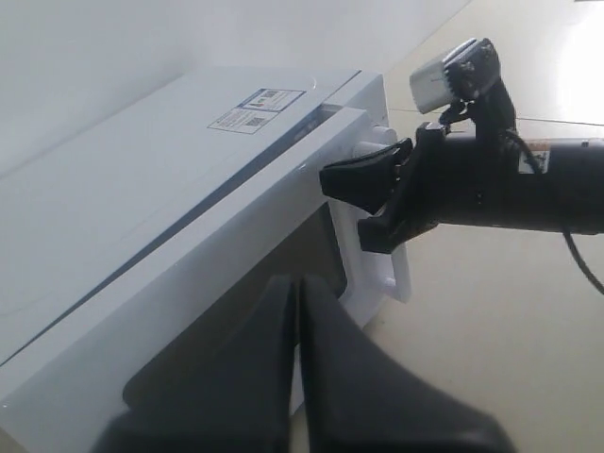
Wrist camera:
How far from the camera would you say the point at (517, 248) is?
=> 59.6 cm.
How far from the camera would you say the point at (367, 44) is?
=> 102.0 cm.
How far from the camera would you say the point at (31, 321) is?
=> 30.4 cm.
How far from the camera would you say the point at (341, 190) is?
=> 37.8 cm.
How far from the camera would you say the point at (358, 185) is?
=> 36.6 cm.
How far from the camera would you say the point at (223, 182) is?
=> 39.4 cm.
